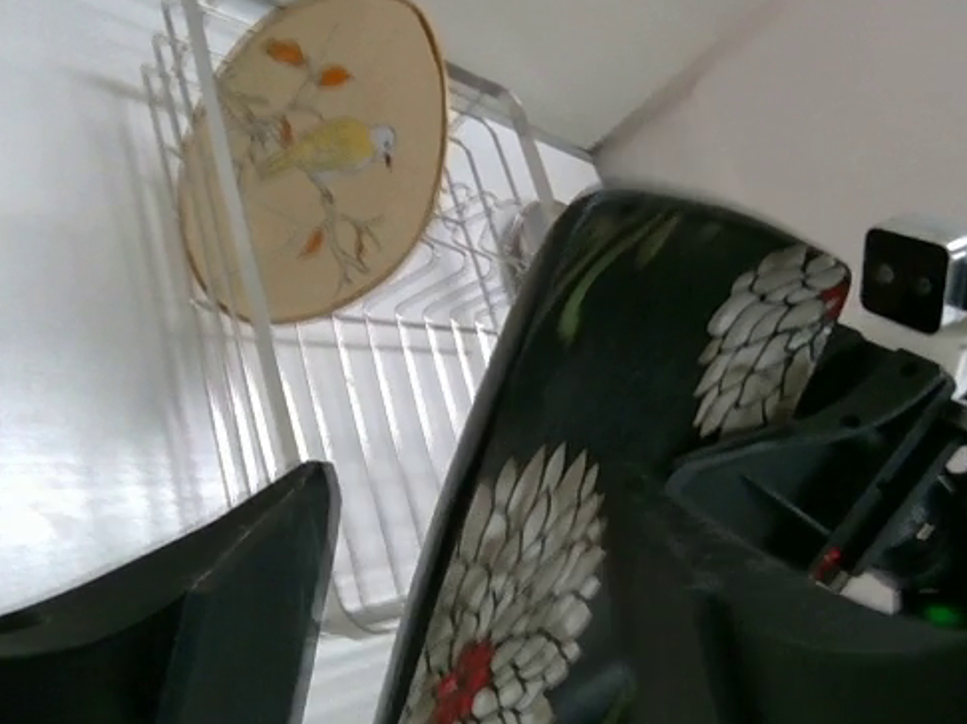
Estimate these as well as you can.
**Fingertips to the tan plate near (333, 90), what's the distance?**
about 14.3 inches

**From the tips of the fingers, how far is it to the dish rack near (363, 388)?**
about 16.4 inches

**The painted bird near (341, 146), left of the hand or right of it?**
left

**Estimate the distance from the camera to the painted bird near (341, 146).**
about 17.5 inches

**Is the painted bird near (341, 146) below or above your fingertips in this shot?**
above

